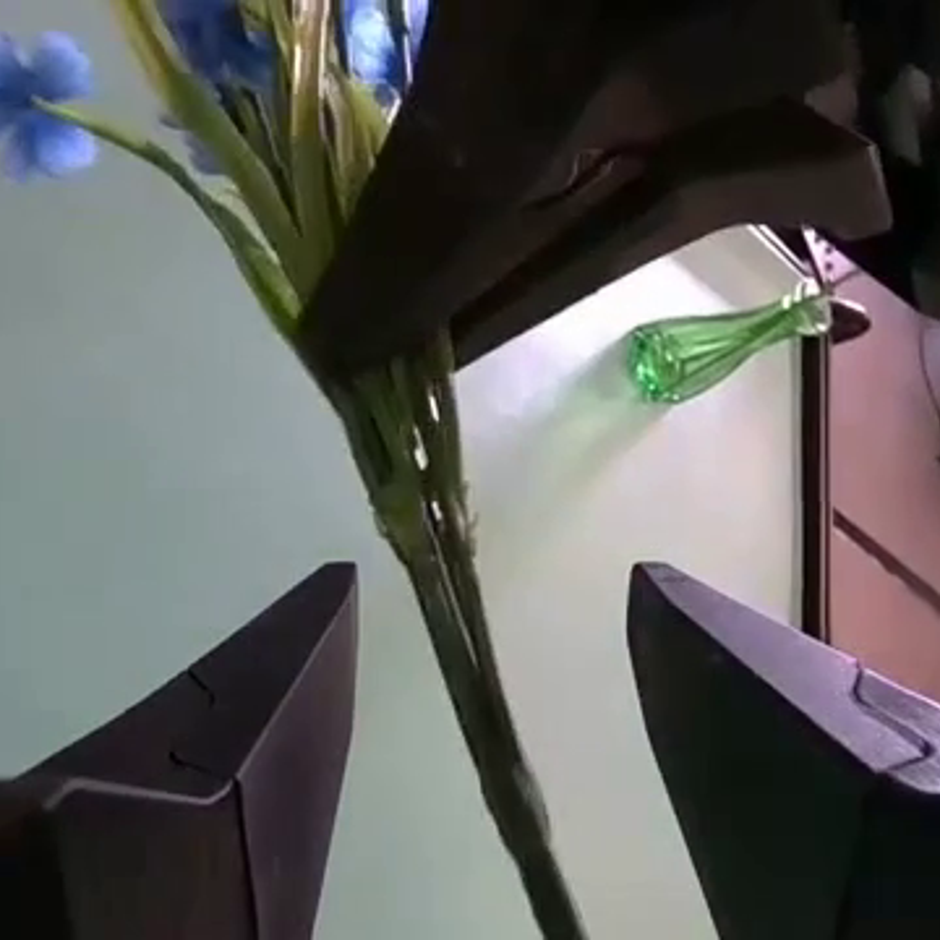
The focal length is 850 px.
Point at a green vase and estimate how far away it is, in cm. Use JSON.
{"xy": [690, 351], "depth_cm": 60.1}
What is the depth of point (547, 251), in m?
0.128
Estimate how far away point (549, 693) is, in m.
0.503
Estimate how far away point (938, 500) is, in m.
3.027
